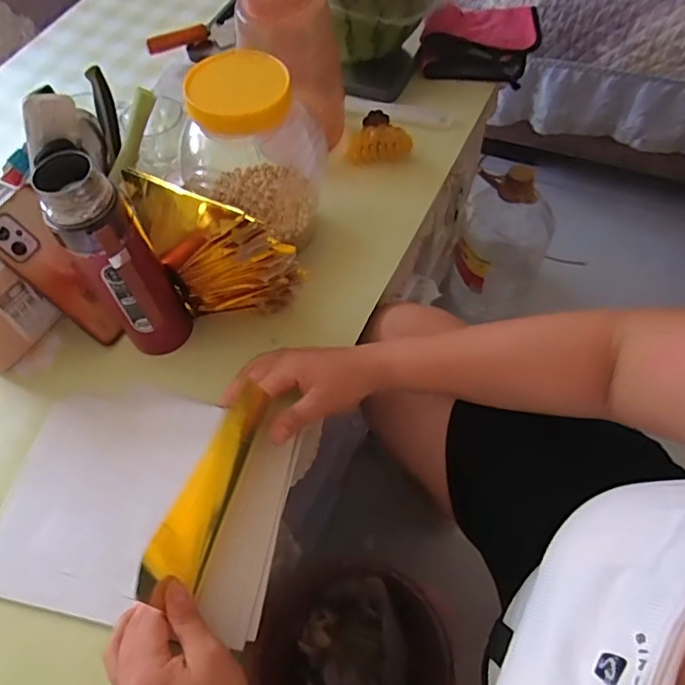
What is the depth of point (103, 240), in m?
0.450
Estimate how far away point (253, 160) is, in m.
0.486
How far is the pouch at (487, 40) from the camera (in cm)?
78.7
